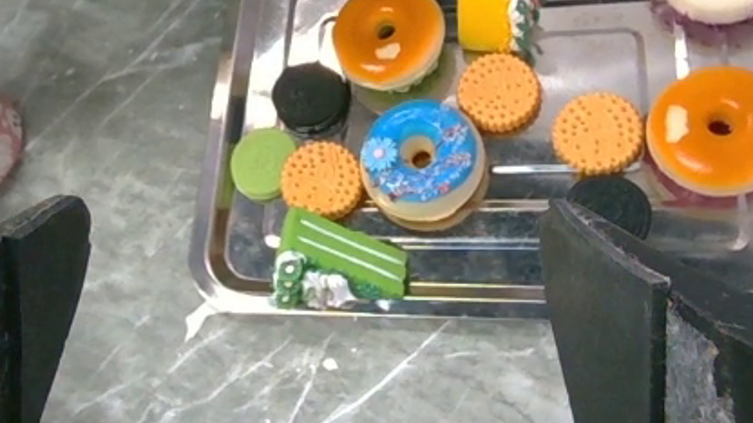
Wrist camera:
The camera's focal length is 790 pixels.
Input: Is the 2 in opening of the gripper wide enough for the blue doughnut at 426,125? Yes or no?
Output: No
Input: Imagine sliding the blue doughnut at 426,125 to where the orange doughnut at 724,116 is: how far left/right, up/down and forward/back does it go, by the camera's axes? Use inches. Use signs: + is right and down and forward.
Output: [+5.9, -0.2, -1.5]
